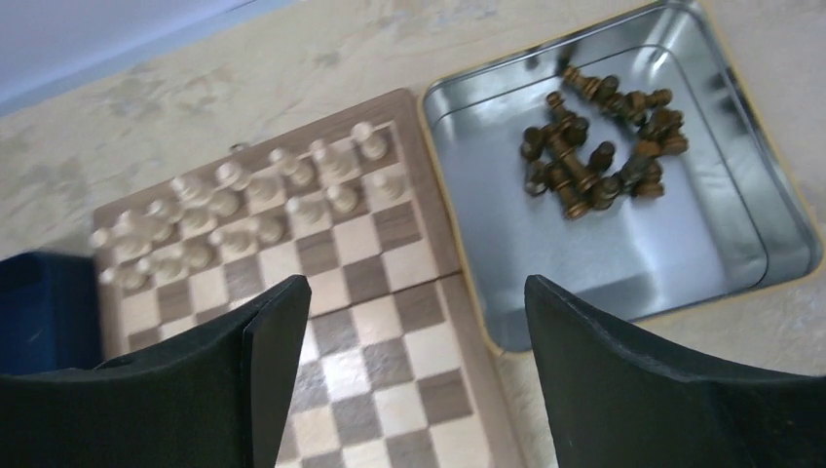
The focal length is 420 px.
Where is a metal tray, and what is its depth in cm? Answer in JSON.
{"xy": [718, 241], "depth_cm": 27.2}
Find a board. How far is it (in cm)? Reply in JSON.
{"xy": [396, 407], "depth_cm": 27.5}
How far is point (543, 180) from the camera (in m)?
0.278
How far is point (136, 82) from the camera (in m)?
0.401
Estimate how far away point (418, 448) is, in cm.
26.8
